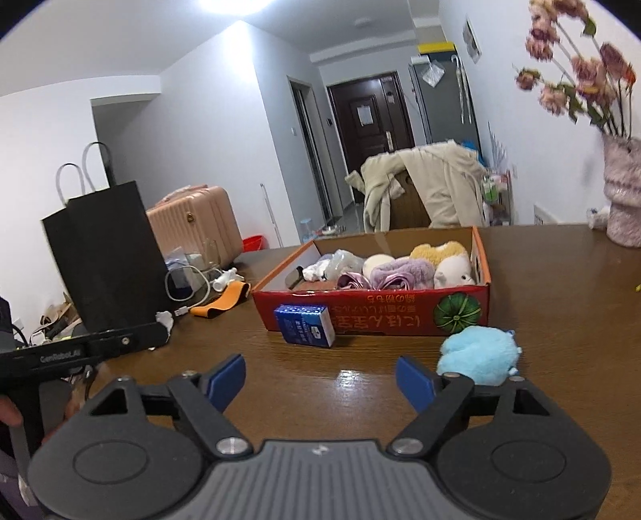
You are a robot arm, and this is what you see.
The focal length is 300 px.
Estimate how far from the lens the spot at (318, 213) is.
365.0 cm.
Estimate how far from the lens the glossy wood-grain worktop at (361, 384) is.
31.4 cm.
Estimate how far from the lens the blue tissue pack at (305, 330) is.
38.7 cm.
Estimate how far from the lens the spot at (318, 73) is.
390.7 cm.
Estimate how far from the lens the red cardboard box at (377, 318) is.
37.0 cm.
Estimate how far from the lens the fluffy blue plush at (479, 354) is.
25.5 cm.
